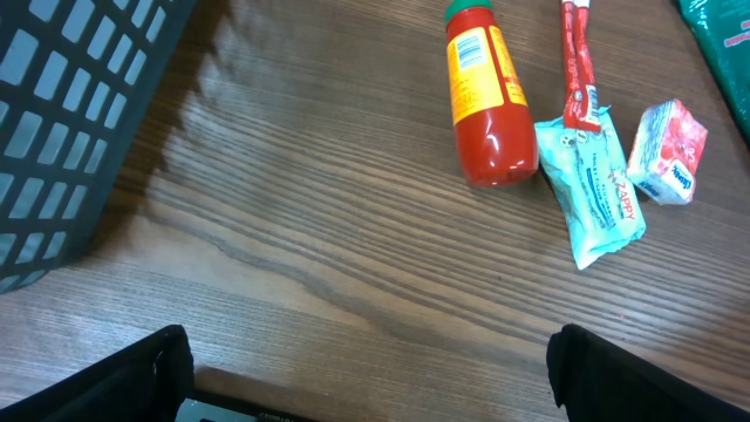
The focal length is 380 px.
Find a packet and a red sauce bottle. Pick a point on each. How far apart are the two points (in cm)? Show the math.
Packet: pixel (670, 136), depth: about 30.6 cm
Red sauce bottle: pixel (496, 135), depth: about 28.4 cm
Gap across the image: about 15.0 cm
Depth gap = 30.6 - 28.4 = 2.2 cm
Distance = sqrt(gap across the image^2 + depth gap^2) = sqrt(15.0^2 + 2.2^2) = 15.2 cm
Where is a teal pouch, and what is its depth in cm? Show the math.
Location: (581, 156)
Edge pixels: (572, 129), (614, 251)
Span in the image = sqrt((614 - 572)^2 + (251 - 129)^2) = 129 px
Actual span: about 10.7 cm
Distance = focal length * actual span / span in the image = 380 * 10.7 / 129 = 31.5 cm
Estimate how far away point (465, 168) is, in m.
0.30
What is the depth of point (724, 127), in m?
0.35
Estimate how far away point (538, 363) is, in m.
0.33
